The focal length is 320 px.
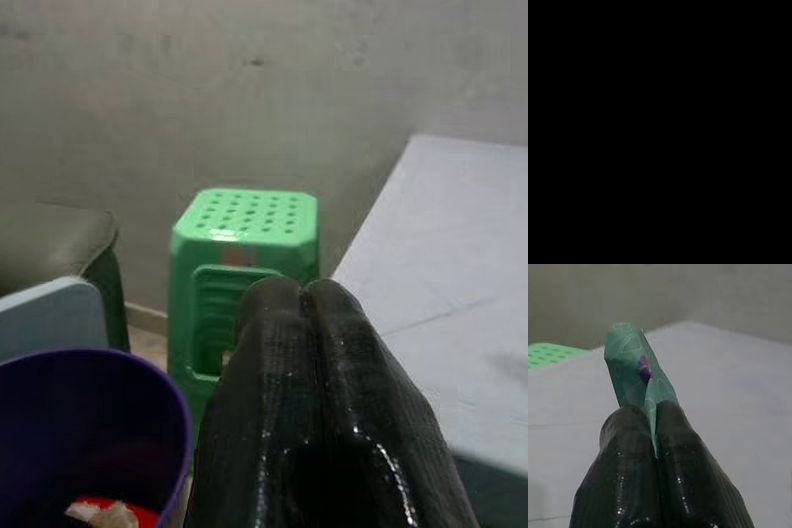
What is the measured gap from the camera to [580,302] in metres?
0.944

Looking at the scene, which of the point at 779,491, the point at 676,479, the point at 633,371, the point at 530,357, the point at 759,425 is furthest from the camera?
the point at 530,357

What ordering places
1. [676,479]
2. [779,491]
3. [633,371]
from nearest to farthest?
[676,479] < [633,371] < [779,491]

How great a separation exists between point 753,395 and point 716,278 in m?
0.495

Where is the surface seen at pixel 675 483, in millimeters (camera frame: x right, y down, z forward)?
(3, 17, 64)

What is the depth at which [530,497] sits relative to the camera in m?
0.212

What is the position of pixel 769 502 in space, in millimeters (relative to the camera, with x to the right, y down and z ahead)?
(86, 85, 263)

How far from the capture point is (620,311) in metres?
0.909

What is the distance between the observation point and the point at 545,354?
831 millimetres

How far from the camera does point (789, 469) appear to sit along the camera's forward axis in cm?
31.1

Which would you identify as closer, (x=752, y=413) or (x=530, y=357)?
(x=752, y=413)

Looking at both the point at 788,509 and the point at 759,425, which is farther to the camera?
the point at 759,425

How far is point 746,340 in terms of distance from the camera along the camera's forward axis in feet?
2.807

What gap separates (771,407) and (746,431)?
90 mm

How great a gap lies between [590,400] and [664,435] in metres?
0.291

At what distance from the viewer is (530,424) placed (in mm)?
288

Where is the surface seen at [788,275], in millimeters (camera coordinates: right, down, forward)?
(328, -313, 875)

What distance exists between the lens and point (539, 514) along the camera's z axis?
7.90 inches

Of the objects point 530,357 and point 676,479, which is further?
point 530,357

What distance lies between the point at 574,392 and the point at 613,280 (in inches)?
24.25

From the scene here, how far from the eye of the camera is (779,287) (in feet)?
2.872

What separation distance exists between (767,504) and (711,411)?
0.149 metres

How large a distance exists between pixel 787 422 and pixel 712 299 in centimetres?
54.2
